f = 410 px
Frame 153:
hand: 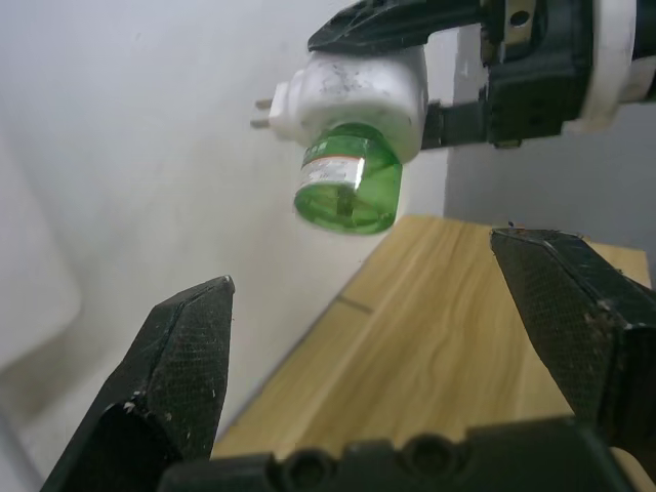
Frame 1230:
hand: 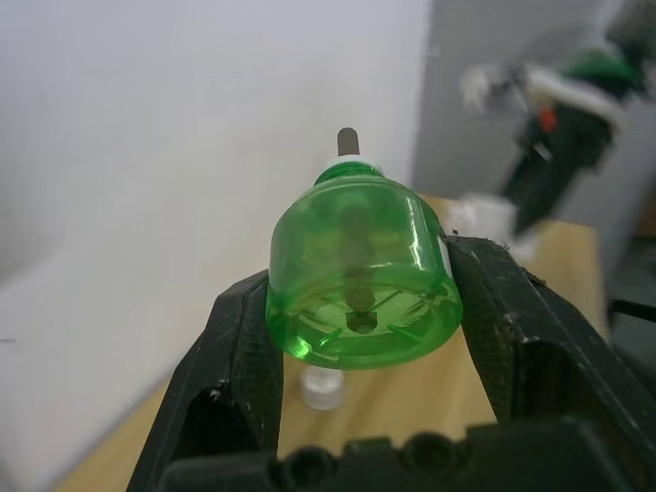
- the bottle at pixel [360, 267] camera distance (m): 0.08
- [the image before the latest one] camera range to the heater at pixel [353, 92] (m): 0.14
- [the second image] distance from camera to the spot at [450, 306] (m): 0.08
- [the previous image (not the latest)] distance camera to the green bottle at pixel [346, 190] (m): 0.13
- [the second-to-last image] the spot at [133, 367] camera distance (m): 0.07
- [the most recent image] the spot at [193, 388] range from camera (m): 0.06
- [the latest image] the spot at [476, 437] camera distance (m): 0.05
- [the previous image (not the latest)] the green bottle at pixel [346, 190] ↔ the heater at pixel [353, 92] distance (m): 0.04
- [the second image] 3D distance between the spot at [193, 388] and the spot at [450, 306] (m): 0.05
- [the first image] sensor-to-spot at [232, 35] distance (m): 0.26
